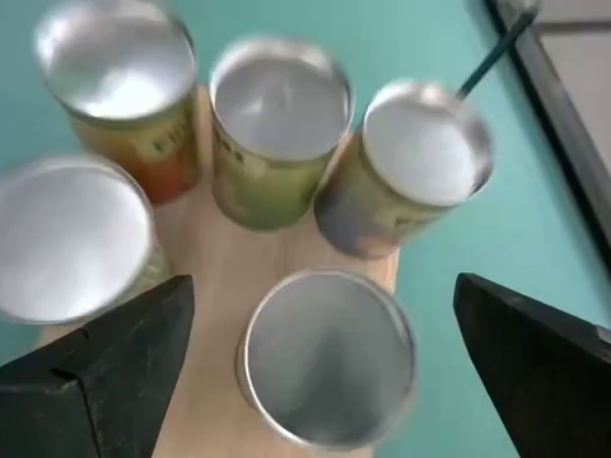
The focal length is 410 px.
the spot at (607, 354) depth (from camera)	6.6 cm
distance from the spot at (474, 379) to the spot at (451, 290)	6.6 cm
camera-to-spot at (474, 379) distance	30.3 cm
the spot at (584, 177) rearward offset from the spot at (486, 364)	28.0 cm
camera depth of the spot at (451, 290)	32.1 cm
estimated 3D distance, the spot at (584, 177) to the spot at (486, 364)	35.9 cm
